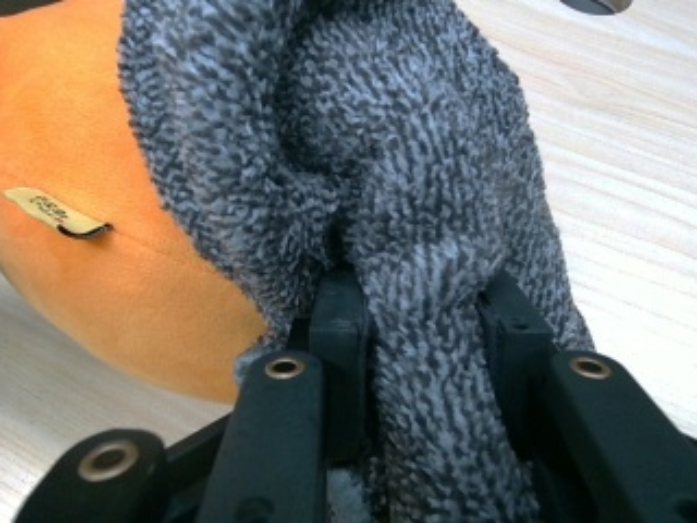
I'm trying to figure out if the grey towel seen at (362, 140) or the orange plush seen at (68, 164) is closer to the camera. Which? Answer: the grey towel
I'm trying to figure out if point (35, 343) or point (223, 195) is closer to the camera. Which? Answer: point (223, 195)
I'm trying to figure out if point (184, 482) or point (3, 432) is closer to the camera. Which? Answer: point (184, 482)
I'm trying to figure out if point (188, 290) or point (247, 240) is closer to the camera. Which? Answer: point (247, 240)
Estimate the true distance between the orange plush seen at (68, 164) and the grey towel seen at (362, 140). (in inches) Answer: 2.6 inches
Depth of point (303, 297) from the viewer (inches)? Answer: 3.5 inches
Point (223, 195) and point (35, 343): distance (inches)? Answer: 6.0 inches
